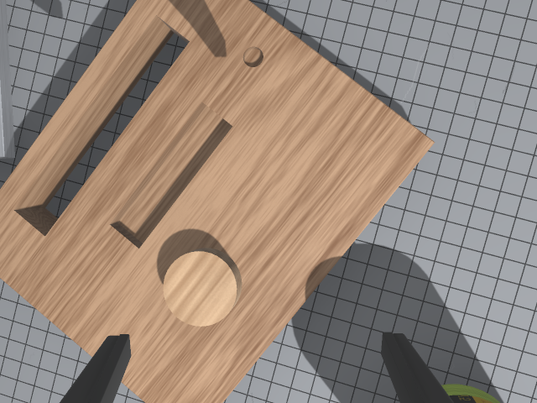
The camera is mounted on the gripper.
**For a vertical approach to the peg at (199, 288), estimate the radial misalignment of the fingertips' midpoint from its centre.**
4.7 centimetres

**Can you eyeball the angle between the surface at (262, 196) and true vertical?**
90 deg

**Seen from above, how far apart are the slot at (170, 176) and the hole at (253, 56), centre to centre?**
7.3 centimetres

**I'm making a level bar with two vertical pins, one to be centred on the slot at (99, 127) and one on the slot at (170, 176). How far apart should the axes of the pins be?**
4.5 centimetres

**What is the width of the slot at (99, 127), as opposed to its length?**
2.2 centimetres

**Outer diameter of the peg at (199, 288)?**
3.6 centimetres

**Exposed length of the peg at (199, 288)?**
1.4 centimetres

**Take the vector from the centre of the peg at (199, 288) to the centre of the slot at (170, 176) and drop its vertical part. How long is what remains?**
5.7 centimetres

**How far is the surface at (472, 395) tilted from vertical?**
1 deg

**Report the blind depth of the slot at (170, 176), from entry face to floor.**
1.0 centimetres

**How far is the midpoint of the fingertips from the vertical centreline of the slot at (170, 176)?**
7.7 centimetres

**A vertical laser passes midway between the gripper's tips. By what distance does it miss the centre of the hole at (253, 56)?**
10.3 centimetres

